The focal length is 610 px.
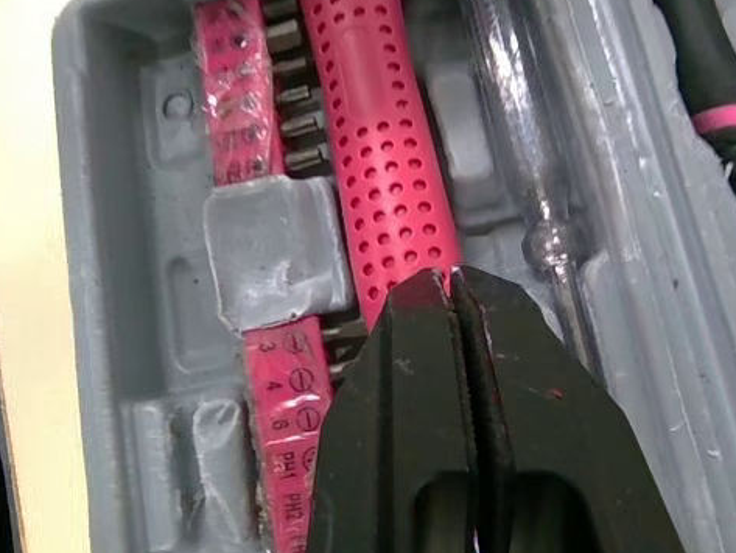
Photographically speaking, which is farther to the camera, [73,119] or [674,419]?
[73,119]

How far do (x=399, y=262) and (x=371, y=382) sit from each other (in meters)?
0.050

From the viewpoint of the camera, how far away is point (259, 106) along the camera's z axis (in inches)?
5.06

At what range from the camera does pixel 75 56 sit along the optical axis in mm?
138

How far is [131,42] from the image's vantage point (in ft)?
0.484

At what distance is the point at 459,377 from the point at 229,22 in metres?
0.106

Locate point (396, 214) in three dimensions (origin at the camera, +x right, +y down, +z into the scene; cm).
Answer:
(0.5, -1.2, 11.8)

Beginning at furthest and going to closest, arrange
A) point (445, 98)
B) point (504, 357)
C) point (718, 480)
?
1. point (445, 98)
2. point (718, 480)
3. point (504, 357)

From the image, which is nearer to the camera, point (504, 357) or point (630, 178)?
point (504, 357)

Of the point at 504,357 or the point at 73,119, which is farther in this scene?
the point at 73,119

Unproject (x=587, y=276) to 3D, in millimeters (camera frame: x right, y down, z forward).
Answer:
(41, 0, 113)

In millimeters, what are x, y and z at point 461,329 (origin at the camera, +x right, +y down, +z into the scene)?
(13, 7, 83)

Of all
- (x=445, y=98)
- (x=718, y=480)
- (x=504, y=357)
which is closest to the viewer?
(x=504, y=357)

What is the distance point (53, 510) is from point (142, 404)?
0.134 ft

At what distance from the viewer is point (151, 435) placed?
0.131 metres

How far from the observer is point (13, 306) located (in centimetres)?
15.8

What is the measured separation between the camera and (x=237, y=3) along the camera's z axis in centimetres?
13.6

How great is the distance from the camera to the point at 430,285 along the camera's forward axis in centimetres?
9.2

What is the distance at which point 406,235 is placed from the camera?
0.117 metres

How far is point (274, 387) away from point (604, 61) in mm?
90

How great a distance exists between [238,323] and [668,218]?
0.084m

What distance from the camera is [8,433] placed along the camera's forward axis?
0.508 feet

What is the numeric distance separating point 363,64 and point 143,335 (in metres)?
0.076
